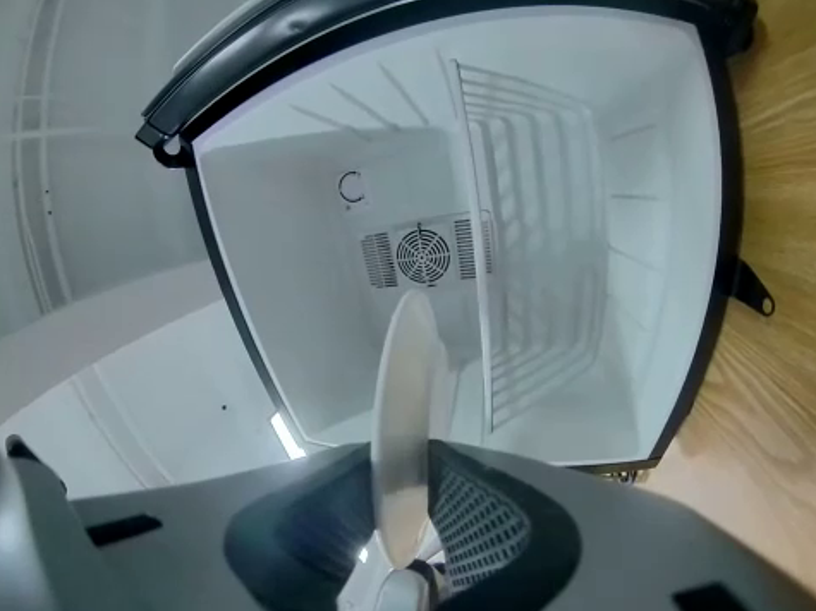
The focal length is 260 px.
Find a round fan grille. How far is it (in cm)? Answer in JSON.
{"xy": [421, 251], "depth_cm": 36.3}
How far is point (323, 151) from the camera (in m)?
0.29
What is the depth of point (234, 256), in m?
0.23
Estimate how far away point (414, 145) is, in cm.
30.3
